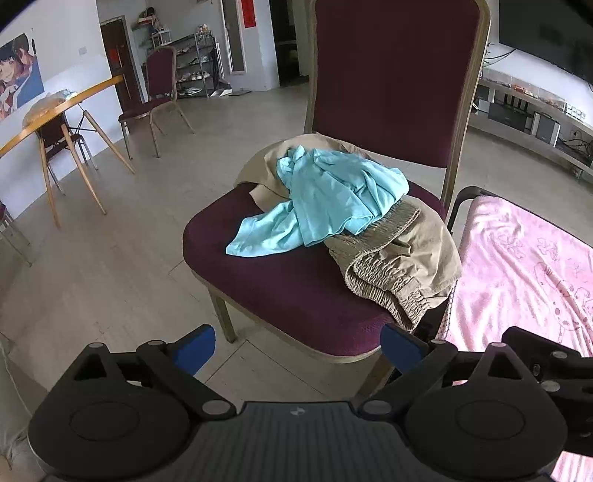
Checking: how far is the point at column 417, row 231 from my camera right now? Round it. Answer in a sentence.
From where the picture was taken, the point at column 417, row 231 is about 37 centimetres away.

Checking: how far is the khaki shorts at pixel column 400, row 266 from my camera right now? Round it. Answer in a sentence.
From where the picture was taken, the khaki shorts at pixel column 400, row 266 is about 34 centimetres away.

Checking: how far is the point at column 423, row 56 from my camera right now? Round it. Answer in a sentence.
From where the picture was taken, the point at column 423, row 56 is about 38 centimetres away.

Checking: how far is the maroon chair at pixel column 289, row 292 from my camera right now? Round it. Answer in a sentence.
From where the picture was taken, the maroon chair at pixel column 289, row 292 is about 34 centimetres away.

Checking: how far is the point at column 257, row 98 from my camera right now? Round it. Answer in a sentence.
From where the picture was taken, the point at column 257, row 98 is about 285 centimetres away.

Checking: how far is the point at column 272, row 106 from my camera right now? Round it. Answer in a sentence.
From where the picture was taken, the point at column 272, row 106 is about 252 centimetres away.

